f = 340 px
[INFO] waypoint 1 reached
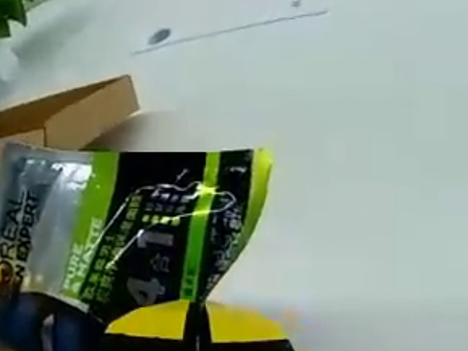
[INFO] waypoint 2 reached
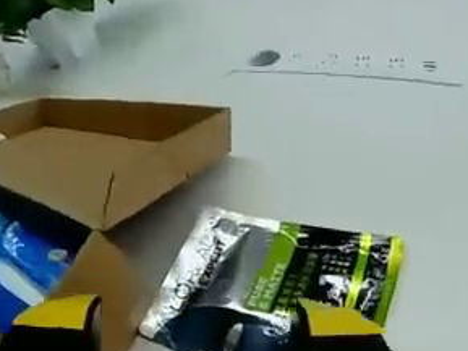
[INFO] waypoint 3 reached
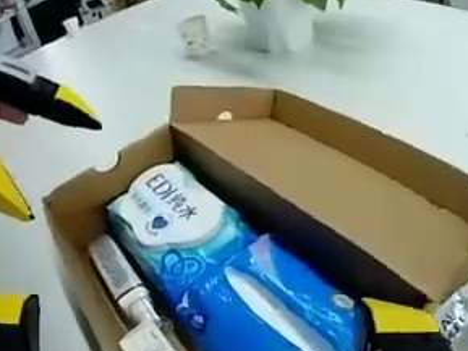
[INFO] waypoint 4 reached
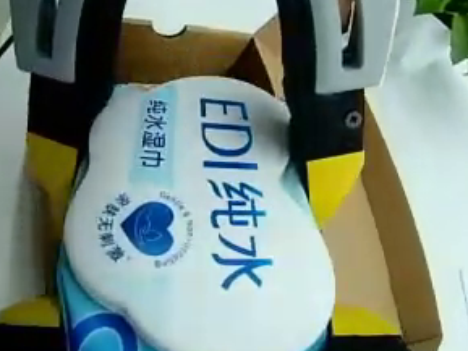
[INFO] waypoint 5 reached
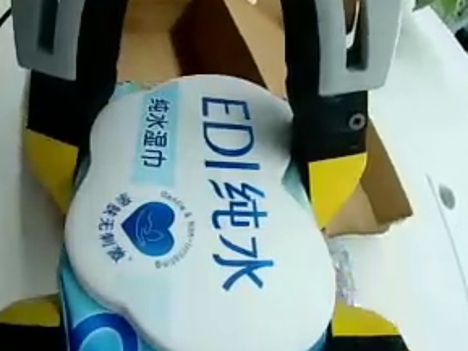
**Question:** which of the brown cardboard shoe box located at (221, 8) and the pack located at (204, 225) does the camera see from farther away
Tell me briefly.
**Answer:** The brown cardboard shoe box lies farther out.

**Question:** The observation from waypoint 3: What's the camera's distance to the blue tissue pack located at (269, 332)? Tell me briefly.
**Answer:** Close to 197 millimetres.

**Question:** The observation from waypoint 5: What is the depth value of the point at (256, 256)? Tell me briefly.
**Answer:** Close to 85 millimetres.

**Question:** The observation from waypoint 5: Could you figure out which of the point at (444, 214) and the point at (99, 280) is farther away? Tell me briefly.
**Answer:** The point at (444, 214) is further.

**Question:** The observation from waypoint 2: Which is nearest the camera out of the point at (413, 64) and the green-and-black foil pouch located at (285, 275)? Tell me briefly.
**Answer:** The green-and-black foil pouch located at (285, 275) is in front.

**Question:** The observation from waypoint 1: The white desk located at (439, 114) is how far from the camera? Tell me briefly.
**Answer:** It's 255 millimetres away.

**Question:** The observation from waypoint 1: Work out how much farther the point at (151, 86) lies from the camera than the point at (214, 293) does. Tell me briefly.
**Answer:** Approximately 176 millimetres.

